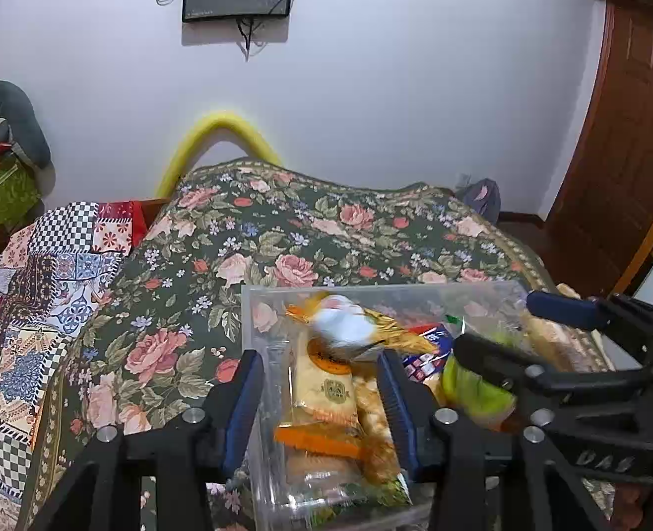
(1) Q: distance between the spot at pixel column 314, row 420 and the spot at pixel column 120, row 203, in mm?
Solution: 747 millimetres
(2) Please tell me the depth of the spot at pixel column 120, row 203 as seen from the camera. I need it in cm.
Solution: 62.7 centimetres
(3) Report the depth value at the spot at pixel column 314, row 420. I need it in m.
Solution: 0.134 metres
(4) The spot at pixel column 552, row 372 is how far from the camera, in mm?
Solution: 88 millimetres
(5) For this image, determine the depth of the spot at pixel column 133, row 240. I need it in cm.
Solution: 63.5 centimetres
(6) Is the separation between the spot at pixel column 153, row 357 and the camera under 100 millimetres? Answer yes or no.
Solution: no
